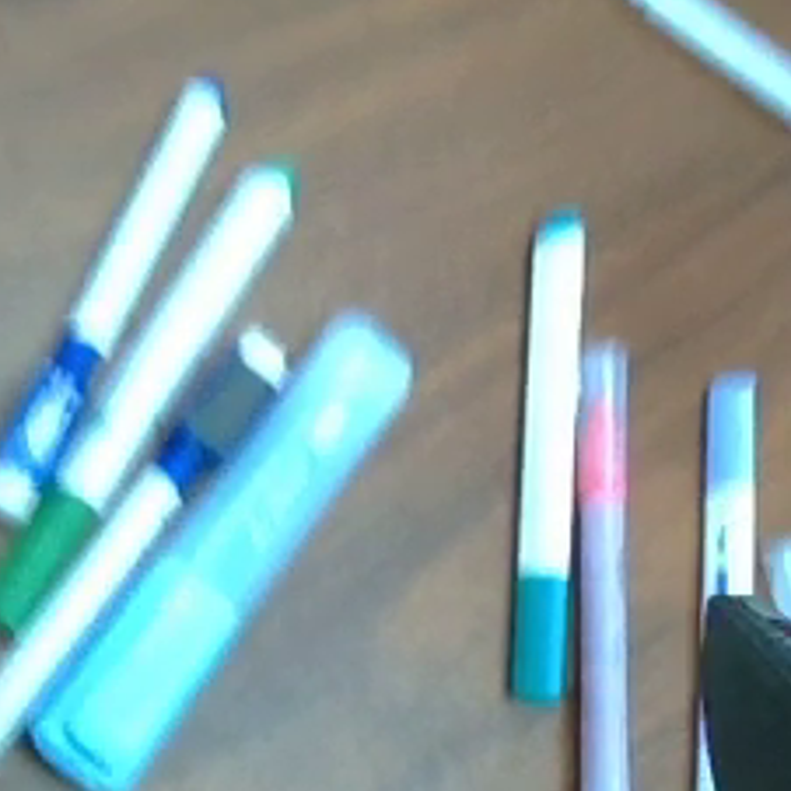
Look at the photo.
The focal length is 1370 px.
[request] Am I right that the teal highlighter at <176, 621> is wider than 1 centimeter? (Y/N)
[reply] Y
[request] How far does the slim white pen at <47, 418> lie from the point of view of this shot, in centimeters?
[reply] 27.6 centimeters
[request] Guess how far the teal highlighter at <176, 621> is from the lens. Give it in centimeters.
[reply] 27.6 centimeters
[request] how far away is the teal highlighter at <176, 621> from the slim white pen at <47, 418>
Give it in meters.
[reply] 0.049 meters
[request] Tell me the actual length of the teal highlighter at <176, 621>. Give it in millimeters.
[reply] 118 millimeters
